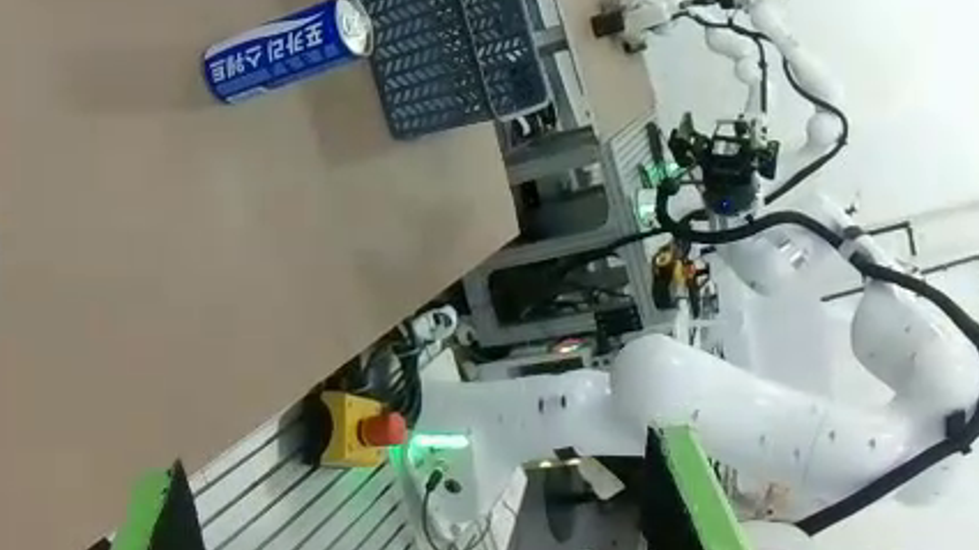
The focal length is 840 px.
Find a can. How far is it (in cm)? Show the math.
Location: (325, 35)
Opposite edges: (278, 21), (299, 80)
Apparent size = √((299 - 278)² + (80 - 21)²) = 63 px
Physical size ≈ 4.8 cm
Distance from the camera = focal length × physical size / apparent size = 840 × 4.8 / 63 = 64.0 cm
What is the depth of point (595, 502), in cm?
365.0
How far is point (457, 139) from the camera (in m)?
1.073
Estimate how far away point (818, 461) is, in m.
0.795
